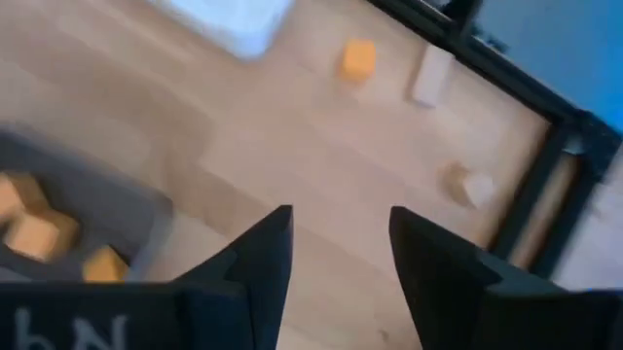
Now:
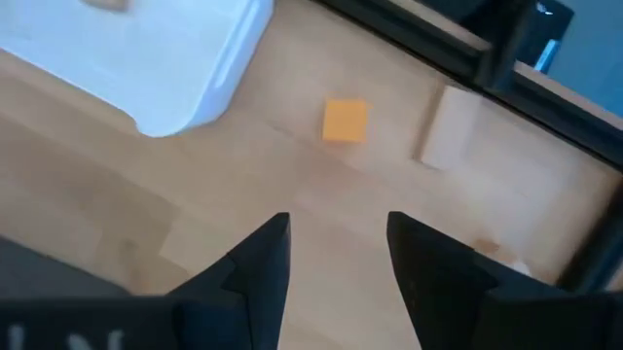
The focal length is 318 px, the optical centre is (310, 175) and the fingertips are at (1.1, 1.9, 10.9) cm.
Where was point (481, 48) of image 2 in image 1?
[450, 18]
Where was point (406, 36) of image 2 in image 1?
[397, 5]
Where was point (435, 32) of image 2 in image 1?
[417, 3]
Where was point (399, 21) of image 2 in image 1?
out of view
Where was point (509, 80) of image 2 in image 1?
[470, 41]
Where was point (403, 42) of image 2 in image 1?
[395, 10]
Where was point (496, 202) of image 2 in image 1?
[465, 135]
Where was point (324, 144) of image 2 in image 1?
[339, 81]
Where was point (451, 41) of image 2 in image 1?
[428, 10]
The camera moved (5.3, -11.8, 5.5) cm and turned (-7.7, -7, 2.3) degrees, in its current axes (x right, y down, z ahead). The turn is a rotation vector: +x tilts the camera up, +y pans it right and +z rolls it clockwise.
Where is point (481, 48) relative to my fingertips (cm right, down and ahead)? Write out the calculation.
Same point in image 1: (450, 18)
Lens distortion: small
Corrected for the turn = (450, 18) rotated by (7.7, 7, -2.3) degrees = (506, -60)
Disparity in y = -60 - 48 = -108 px
Pixels from centre = -60 - 175 = -235 px
Depth = (focal length * move down - pixels from centre * move ahead) / disparity = (318 * (-11.8) - (-235) * 5.5) / (-108) = (-3752.4 - (-1292.5)) / (-108) = -2459.9 / (-108) = 22.8 cm
Right of the camera ~ 12.4 cm
Down from the camera ~ -9.2 cm
Offset = (right, down, depth) - fingertips = (12.4, -9.2, 22.8) - (1.1, 1.9, 10.9) = (11.3, -11.1, 11.9) cm
Would the fingertips close on that exact spot? no
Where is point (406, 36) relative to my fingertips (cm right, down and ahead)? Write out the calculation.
Same point in image 1: (397, 5)
Lens distortion: small
Corrected for the turn = (397, 5) rotated by (7.7, 7, -2.3) degrees = (442, -69)
Disparity in y = -69 - 36 = -105 px
Pixels from centre = -69 - 175 = -244 px
Depth = (focal length * move down - pixels from centre * move ahead) / disparity = (318 * (-11.8) - (-244) * 5.5) / (-105) = (-3752.4 - (-1342)) / (-105) = -2410.4 / (-105) = 23.0 cm
Right of the camera = (x - centre x) * depth / focal length = (406 - 310) * 23.0 / 318 = 6.9 cm
Down from the camera = (y - centre y) * depth / focal length = (36 - 175) * 23.0 / 318 = -10.1 cm
Offset = (right, down, depth) - fingertips = (6.9, -10.1, 23.0) - (1.1, 1.9, 10.9) = (5.8, -12.0, 12.1) cm
Would the fingertips close on that exact spot? no
